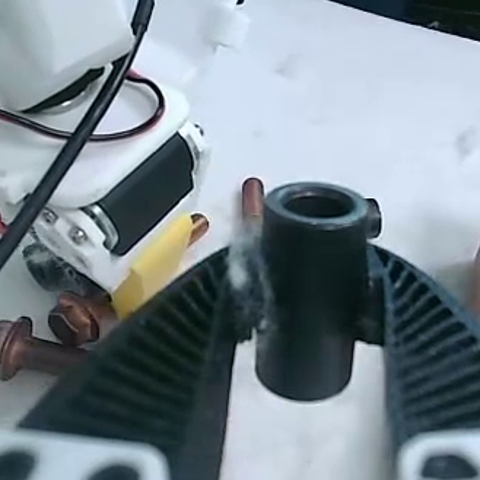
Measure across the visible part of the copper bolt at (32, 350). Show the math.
Physical size ~ 1.7 cm
Opposite edges: (29, 319), (35, 370)
Size in pixels = sqrt((35 - 29)**2 + (370 - 319)**2) = 51 px
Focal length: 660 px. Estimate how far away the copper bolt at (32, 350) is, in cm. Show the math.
Distance = focal length * physical size / size in pixels = 660 * 1.7 / 51 = 22.0 cm
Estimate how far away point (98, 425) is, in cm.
8.3
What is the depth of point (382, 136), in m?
0.362
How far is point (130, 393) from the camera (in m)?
0.089
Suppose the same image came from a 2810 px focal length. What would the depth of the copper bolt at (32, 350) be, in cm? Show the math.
Distance = focal length * physical size / size in pixels = 2810 * 1.7 / 51 = 93.7 cm
